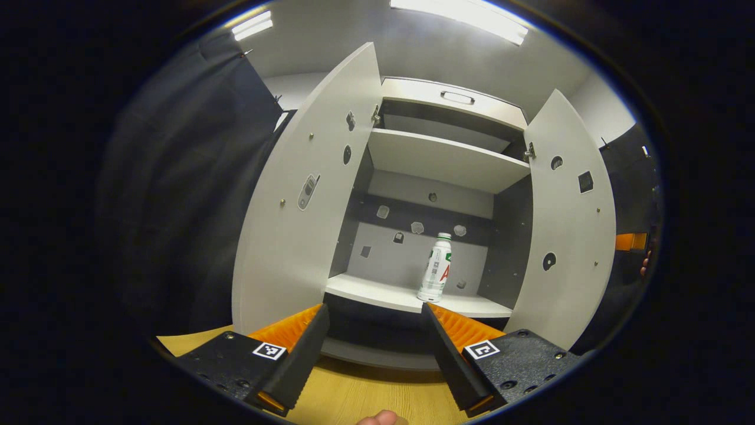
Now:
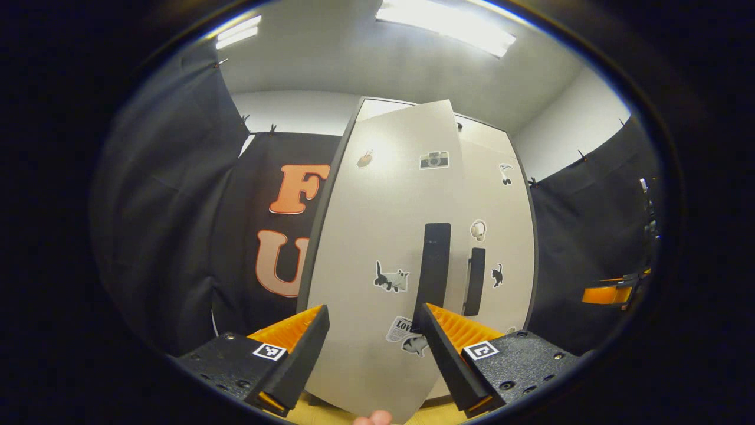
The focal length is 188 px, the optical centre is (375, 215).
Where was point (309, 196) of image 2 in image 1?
hidden
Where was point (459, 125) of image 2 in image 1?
[471, 99]
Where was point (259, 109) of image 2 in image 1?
[291, 90]
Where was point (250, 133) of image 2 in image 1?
[283, 111]
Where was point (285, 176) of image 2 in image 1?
hidden
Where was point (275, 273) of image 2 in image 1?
hidden
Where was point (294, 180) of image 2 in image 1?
hidden
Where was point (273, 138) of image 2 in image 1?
hidden
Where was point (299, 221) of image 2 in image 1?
hidden
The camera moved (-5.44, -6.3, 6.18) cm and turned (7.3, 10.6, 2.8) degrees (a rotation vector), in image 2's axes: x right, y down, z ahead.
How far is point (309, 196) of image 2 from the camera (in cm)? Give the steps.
In image 1: hidden, so can't triangulate
Depth by eye ≈ 83.3 cm
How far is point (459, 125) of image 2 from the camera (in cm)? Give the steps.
In image 1: (471, 99)
Lens distortion: too large to triangulate
Depth by eye ≈ 45.9 cm
